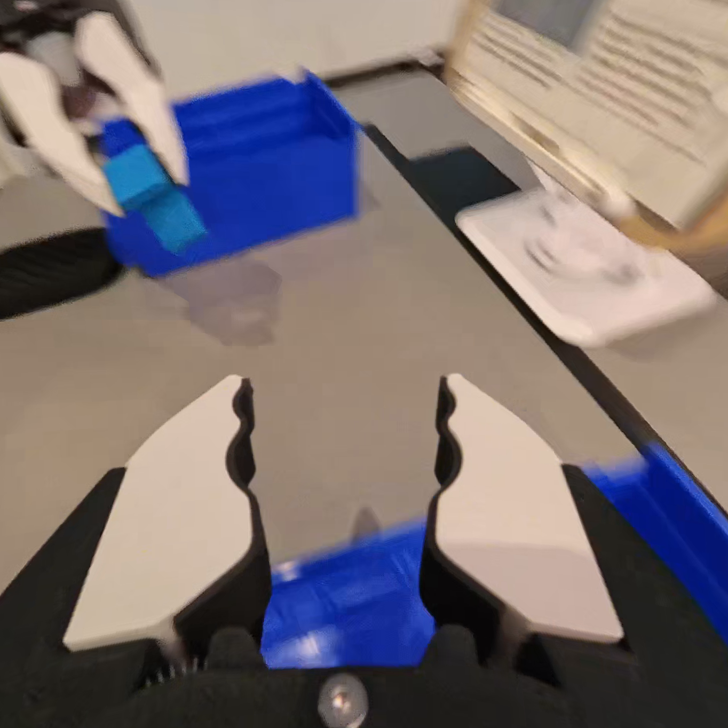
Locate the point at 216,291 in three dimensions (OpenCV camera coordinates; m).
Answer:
(-0.169, -0.079, 0.492)

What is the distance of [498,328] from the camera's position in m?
0.425

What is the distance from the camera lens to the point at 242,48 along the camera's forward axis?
255.6 cm

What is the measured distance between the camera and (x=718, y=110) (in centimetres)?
25.6

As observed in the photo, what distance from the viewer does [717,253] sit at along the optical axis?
5.141 feet

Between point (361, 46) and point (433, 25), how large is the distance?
475mm

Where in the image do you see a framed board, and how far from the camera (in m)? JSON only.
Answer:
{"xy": [658, 34], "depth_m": 0.284}

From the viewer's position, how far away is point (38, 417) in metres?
0.393

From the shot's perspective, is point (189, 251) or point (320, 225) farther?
point (320, 225)

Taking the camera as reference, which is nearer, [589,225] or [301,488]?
[301,488]

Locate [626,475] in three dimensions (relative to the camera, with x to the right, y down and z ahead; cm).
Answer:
(13.7, 6.0, 22.6)

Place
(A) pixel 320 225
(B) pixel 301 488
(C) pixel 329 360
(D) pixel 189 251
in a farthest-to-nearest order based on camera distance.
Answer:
(A) pixel 320 225
(D) pixel 189 251
(C) pixel 329 360
(B) pixel 301 488

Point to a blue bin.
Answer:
(281,156)

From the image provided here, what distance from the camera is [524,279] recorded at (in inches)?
18.11

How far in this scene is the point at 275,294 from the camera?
481 mm

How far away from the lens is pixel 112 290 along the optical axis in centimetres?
50.9

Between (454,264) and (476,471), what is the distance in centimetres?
42.9

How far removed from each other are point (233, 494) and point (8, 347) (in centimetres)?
52.6

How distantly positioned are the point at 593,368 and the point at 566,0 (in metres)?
0.274
